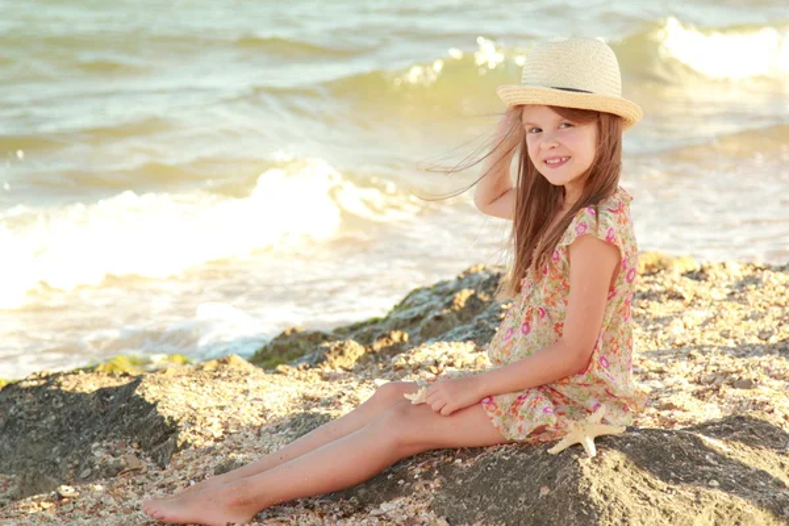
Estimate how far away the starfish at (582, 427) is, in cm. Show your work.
Opposite edges: (549, 453), (605, 406)
True size ≈ 21.6 cm
Size in pixels = √((605 - 549)² + (453 - 406)²) = 73 px
Focal length ≈ 1060 px
Distance = focal length · true size / size in pixels = 1060 · 21.6 / 73 = 313.6 cm
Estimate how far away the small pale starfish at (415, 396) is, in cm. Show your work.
Opposite edges: (404, 396), (426, 387)
True size ≈ 7.8 cm
Size in pixels = √((426 - 404)² + (396 - 387)²) = 24 px
Distance = focal length · true size / size in pixels = 1060 · 7.8 / 24 = 344.5 cm
